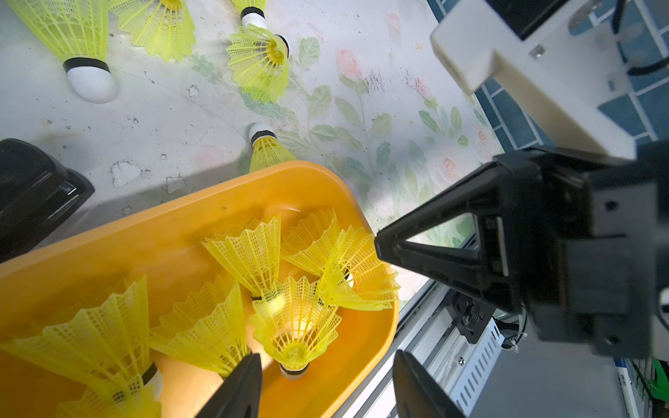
Query: How far are the spot at pixel x=56, y=263 and the spot at pixel x=125, y=202 from each other?
a) 130 mm
b) 51 mm
c) 82 mm
d) 32 mm
Result: c) 82 mm
Query: How far are the spot at pixel x=493, y=365 and the spot at pixel x=343, y=169 from each other?
a) 683 mm
b) 337 mm
Result: b) 337 mm
Query: How far are the spot at pixel x=173, y=25 and the spot at pixel x=117, y=176 from each other?
a) 1134 mm
b) 296 mm
c) 151 mm
d) 579 mm
Result: c) 151 mm
Query: depth of the spot at pixel x=173, y=25
a) 364 mm
b) 227 mm
Result: b) 227 mm
Query: The spot at pixel x=125, y=202 — depth?
a) 334 mm
b) 186 mm
Result: b) 186 mm
